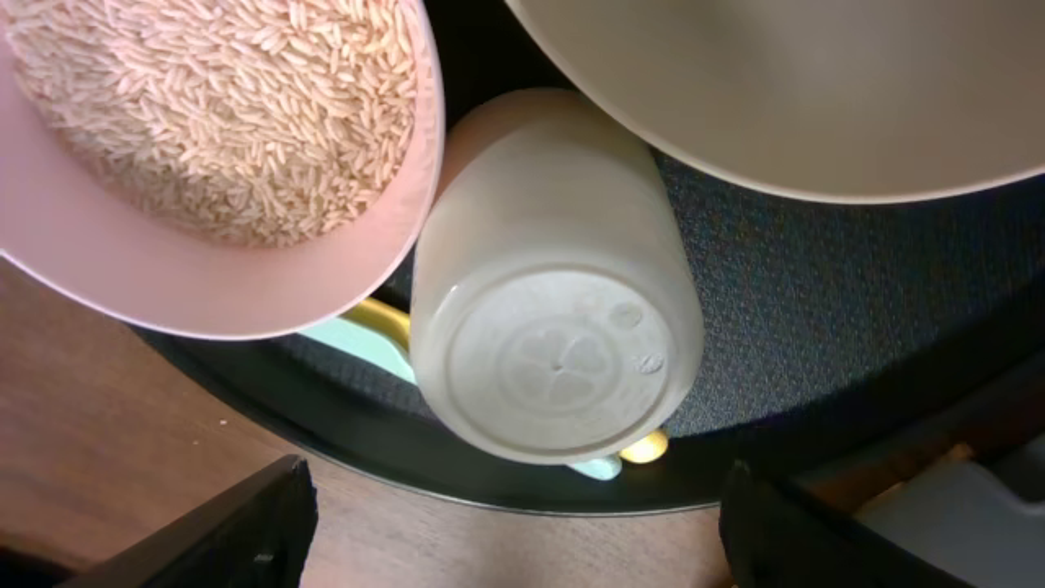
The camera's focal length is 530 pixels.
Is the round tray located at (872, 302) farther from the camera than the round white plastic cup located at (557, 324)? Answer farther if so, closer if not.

farther

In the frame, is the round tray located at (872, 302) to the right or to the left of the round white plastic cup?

right

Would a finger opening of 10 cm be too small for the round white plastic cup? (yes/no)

No.

